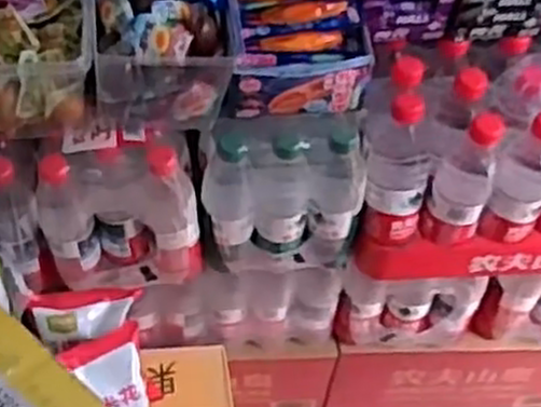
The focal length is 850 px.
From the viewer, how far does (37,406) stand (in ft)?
0.80

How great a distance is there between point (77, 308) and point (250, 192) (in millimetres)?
274

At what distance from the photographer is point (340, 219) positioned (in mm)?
1011

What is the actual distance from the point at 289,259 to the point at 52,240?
302mm

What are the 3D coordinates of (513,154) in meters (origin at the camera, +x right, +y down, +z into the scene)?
(0.264, -0.053, 0.991)

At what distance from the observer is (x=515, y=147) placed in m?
0.99

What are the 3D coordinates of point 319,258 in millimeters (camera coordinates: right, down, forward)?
(59, 69, 1083)

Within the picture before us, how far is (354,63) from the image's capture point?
0.89 metres

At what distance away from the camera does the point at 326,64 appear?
2.928 ft

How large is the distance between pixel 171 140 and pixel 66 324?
0.28m

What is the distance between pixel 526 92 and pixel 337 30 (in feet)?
0.70

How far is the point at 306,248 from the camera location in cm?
106.1

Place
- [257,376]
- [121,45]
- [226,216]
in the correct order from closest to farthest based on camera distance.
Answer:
[121,45], [226,216], [257,376]

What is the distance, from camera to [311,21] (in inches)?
36.37

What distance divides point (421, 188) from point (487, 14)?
0.657ft

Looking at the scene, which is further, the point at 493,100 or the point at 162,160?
the point at 493,100

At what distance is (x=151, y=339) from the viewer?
47.10 inches

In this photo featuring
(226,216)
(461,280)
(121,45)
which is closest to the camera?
(121,45)

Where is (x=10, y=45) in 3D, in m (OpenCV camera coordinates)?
(-0.276, -0.168, 0.872)

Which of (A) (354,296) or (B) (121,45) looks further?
(A) (354,296)

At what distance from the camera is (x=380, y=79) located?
1.02 metres

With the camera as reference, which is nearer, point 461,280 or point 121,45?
point 121,45

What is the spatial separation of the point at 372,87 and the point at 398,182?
11.6 cm
